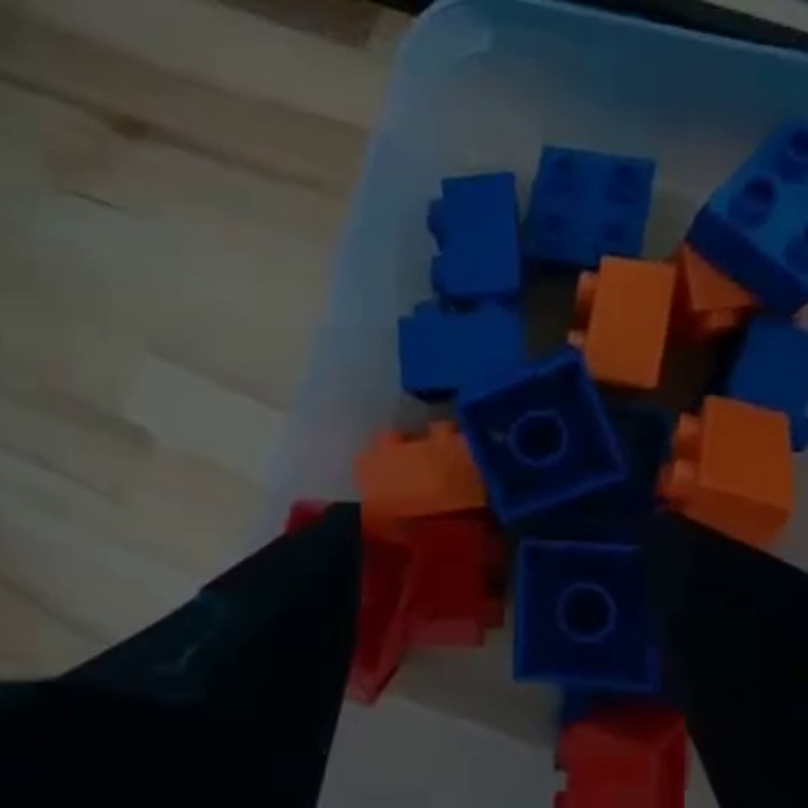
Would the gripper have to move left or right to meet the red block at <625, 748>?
right

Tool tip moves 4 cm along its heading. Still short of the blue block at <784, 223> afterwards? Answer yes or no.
Yes.

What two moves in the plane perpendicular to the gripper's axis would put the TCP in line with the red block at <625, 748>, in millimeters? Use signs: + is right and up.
(29, -67)

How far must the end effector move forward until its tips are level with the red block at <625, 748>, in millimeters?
24

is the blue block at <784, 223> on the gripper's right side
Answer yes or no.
Yes.

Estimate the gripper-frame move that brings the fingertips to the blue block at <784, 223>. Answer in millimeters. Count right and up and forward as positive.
(65, 38, 70)

